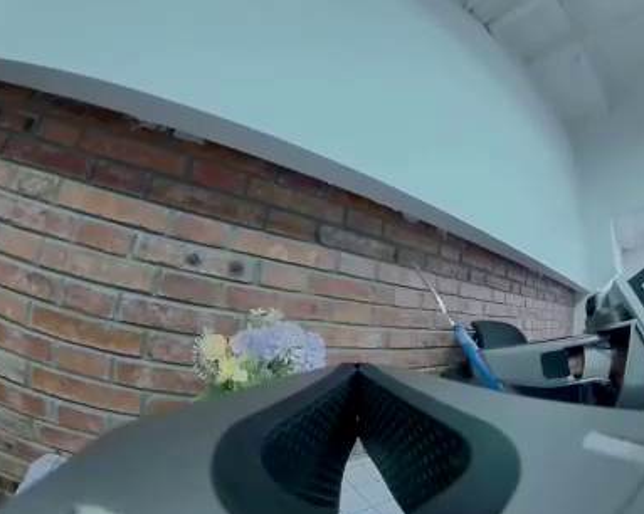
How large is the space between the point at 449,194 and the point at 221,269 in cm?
57.6

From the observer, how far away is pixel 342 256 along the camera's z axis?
0.606 meters

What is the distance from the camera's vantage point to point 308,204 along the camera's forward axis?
0.576 metres

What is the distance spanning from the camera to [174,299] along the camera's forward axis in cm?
44.7

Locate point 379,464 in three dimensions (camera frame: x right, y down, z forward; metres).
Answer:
(0.021, 0.085, 0.087)

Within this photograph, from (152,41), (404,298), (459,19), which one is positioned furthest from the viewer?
(459,19)

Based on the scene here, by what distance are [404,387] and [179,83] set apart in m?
0.493

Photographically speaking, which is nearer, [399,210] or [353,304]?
[353,304]

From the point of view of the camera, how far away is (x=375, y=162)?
0.499 meters

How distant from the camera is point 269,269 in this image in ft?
1.736

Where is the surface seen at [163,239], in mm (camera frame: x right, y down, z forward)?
(-298, -30, 447)

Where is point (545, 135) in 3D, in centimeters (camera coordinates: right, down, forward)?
(145.1, -79.3, 117.6)

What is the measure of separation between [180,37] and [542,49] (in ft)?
7.948

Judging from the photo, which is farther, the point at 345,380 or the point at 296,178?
the point at 296,178

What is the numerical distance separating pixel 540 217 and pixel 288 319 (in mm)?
1194

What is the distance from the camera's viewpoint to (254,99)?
39.5 centimetres

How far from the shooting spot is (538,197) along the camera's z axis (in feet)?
3.098

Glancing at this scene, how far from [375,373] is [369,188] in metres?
0.494

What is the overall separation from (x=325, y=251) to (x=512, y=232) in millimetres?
692

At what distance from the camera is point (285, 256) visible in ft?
1.791

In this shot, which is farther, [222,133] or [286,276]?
[286,276]

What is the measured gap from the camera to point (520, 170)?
0.867 m

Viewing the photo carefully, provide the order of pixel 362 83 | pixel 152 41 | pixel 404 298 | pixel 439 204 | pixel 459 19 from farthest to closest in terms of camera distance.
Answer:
pixel 459 19, pixel 404 298, pixel 439 204, pixel 362 83, pixel 152 41
